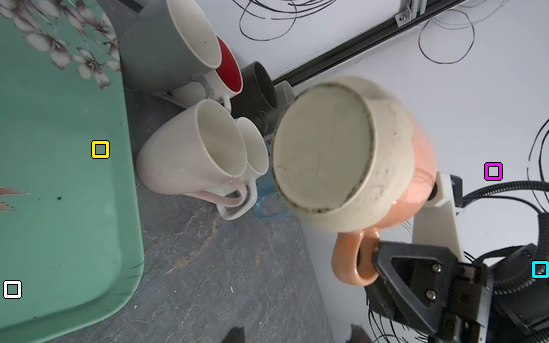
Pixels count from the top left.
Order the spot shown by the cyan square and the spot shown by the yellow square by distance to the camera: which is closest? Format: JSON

{"estimate": "spot shown by the cyan square"}

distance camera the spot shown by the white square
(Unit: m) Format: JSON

{"estimate_m": 0.183}

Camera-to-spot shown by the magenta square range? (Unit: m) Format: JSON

{"estimate_m": 0.548}

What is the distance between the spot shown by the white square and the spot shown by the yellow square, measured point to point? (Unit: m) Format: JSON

{"estimate_m": 0.127}

